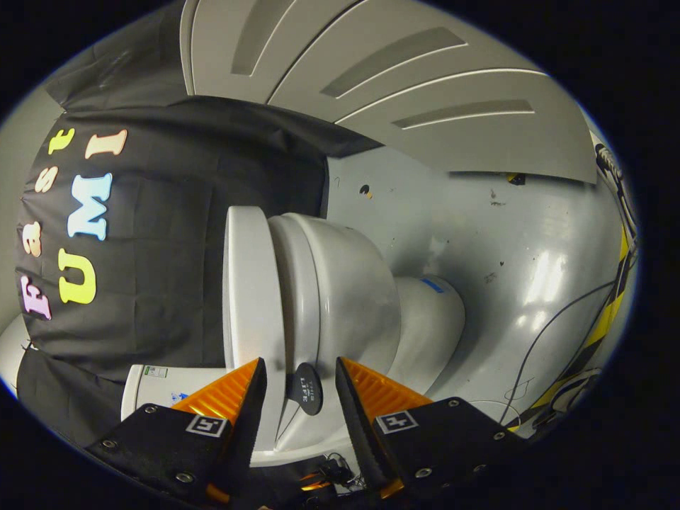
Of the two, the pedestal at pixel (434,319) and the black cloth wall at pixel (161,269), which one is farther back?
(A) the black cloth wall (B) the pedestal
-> A
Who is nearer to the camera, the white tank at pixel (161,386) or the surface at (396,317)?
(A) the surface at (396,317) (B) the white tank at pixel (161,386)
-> A
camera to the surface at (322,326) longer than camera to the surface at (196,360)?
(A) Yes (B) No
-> B
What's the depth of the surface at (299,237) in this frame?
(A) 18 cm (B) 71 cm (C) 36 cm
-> A
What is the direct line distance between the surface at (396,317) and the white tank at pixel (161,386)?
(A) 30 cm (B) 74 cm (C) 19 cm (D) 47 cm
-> D
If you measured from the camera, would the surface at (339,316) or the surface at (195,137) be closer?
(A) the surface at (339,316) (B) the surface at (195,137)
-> A
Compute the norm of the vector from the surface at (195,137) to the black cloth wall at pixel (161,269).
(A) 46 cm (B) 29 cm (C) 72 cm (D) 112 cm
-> C
